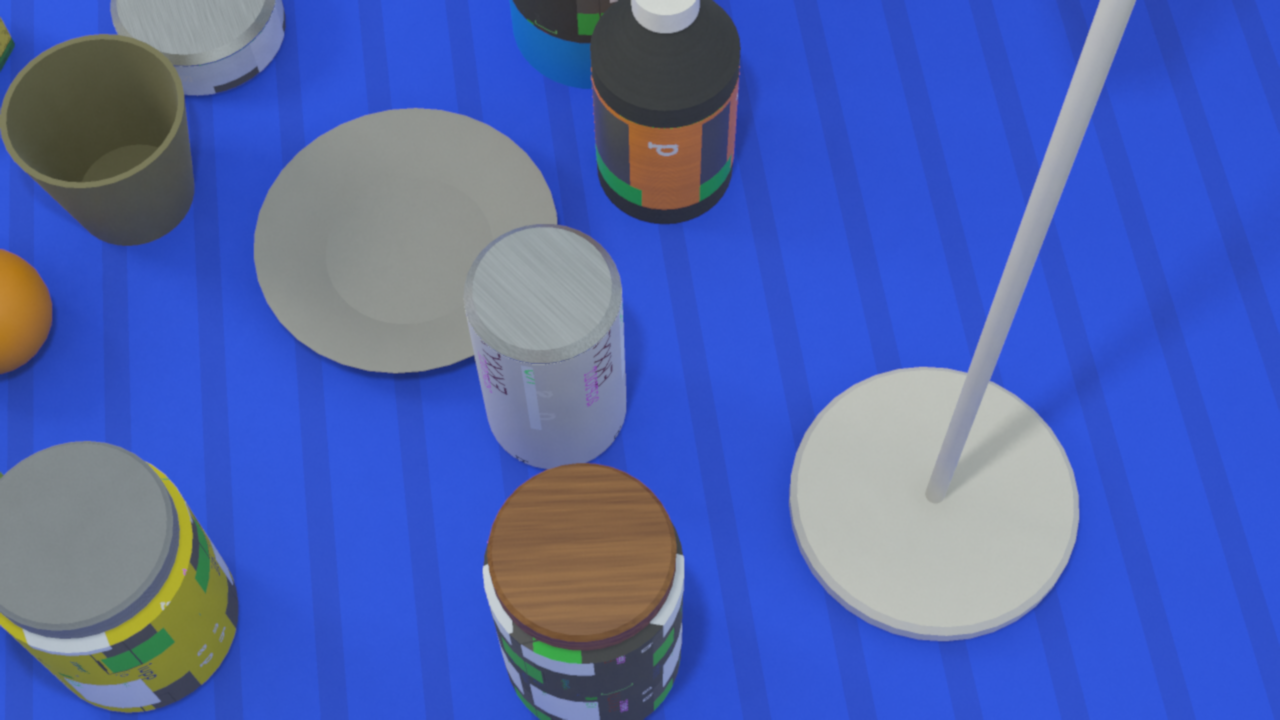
1. How far into the scene is the spot at [918, 310], counting from the camera?
The distance between the lens and the spot at [918, 310] is 0.882 meters.
2. Given the jar located at [586, 594] and the plate located at [391, 234], return the one farther from the camera.
Out of the jar located at [586, 594] and the plate located at [391, 234], the one further from the camera is the plate.
3. Estimate depth: the bottle located at [665, 106].
From the lens, the bottle located at [665, 106] is about 0.812 meters away.
